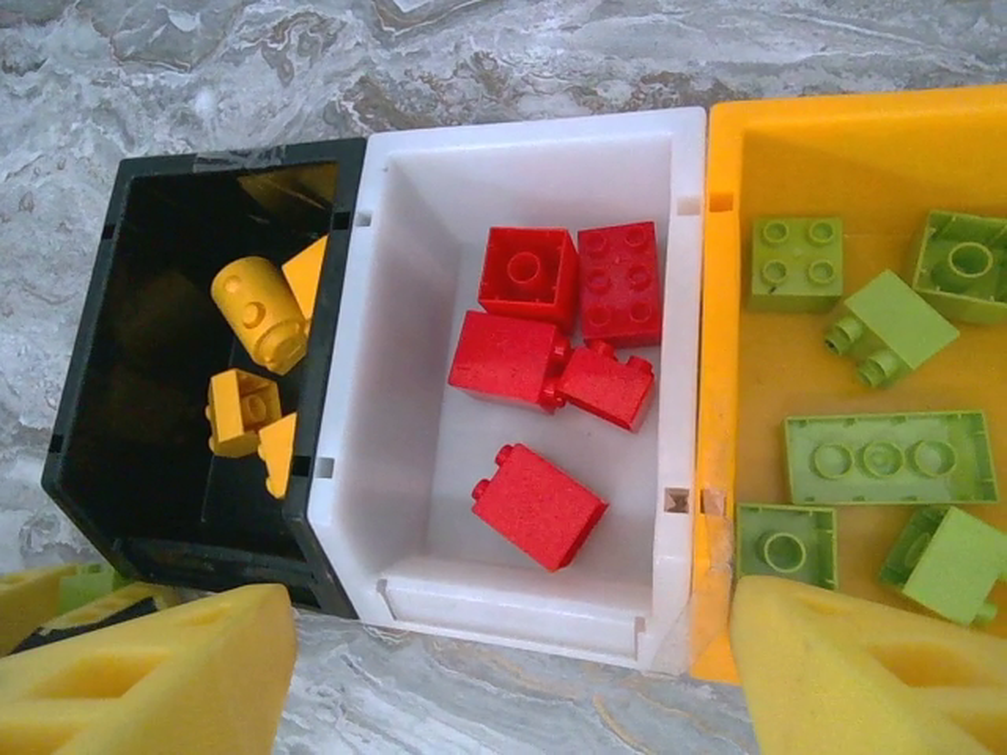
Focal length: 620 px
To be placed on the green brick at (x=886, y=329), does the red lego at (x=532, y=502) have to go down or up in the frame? Up.
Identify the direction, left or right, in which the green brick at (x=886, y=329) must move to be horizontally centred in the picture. Left.
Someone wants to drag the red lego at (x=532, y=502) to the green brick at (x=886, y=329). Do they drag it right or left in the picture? Right.
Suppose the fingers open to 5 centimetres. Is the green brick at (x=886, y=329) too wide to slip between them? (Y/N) N.
